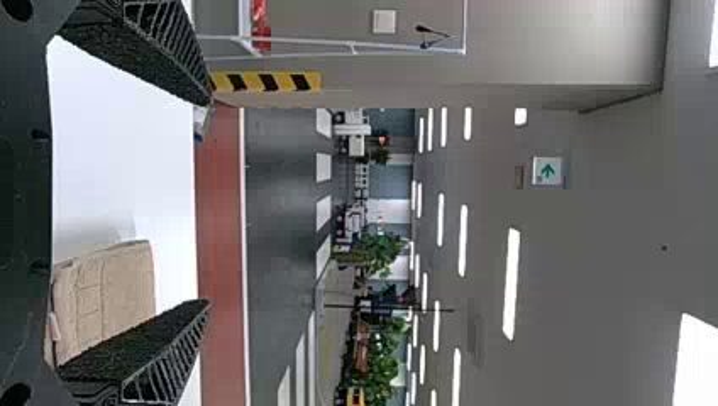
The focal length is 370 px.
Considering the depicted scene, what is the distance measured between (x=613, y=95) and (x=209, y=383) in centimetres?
335.1

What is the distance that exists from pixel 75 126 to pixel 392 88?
193.1 cm

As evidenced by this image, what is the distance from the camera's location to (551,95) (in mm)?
2293

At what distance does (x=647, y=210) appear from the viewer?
2.10 m

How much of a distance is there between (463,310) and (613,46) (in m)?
5.25

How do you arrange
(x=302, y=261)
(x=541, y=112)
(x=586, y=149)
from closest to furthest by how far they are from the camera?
(x=586, y=149) → (x=541, y=112) → (x=302, y=261)

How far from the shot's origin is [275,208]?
425.7 cm

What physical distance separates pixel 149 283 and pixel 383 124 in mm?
10794

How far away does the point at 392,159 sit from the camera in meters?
11.02

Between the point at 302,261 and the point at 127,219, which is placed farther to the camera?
the point at 302,261

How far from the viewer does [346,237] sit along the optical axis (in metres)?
9.80

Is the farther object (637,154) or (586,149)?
(586,149)

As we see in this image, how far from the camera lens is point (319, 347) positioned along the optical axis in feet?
22.49

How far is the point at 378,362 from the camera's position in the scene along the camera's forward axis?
34.440 feet

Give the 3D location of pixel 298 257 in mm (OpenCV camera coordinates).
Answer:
(-896, 842, 5461)

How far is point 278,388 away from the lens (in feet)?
14.56

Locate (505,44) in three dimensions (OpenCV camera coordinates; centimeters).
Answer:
(81.2, -87.1, 202.3)

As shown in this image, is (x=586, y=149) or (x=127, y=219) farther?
(x=586, y=149)

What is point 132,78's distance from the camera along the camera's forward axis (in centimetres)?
50.6

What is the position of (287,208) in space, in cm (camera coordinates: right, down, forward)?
(-93.6, 9.7, 477.0)

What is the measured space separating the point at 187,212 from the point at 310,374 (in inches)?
248.63

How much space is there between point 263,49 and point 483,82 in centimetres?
122.7

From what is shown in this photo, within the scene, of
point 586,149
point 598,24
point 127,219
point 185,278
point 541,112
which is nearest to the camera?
point 127,219
